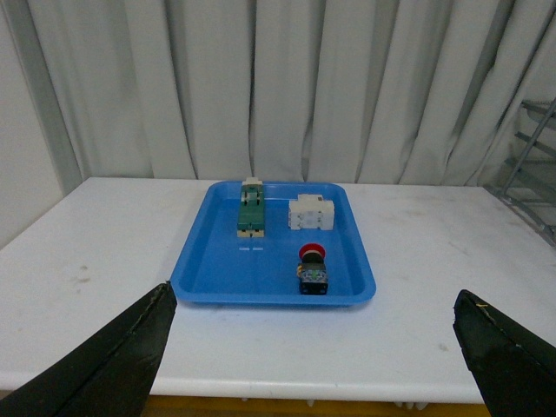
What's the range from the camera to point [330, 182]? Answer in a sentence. The camera sees point [330, 182] at a depth of 0.754 metres.
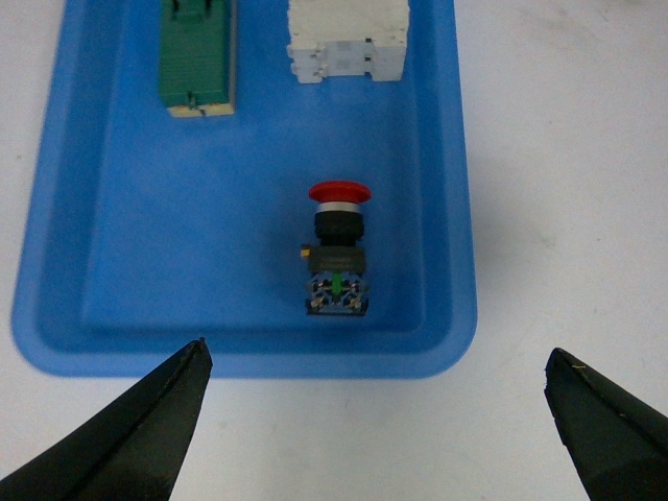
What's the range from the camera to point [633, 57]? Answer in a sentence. The camera sees point [633, 57] at a depth of 0.292 metres.
